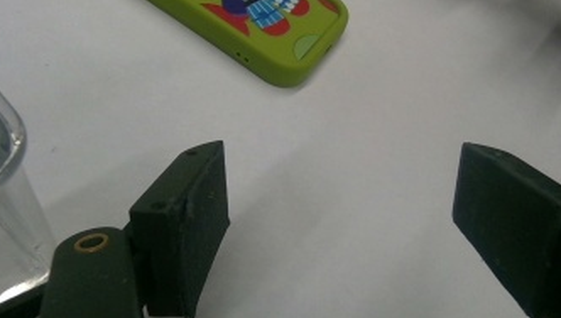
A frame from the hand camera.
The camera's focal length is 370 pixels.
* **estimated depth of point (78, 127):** 14 centimetres.
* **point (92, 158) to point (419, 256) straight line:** 14 centimetres.
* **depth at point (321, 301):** 13 centimetres.
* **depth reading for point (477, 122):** 21 centimetres.
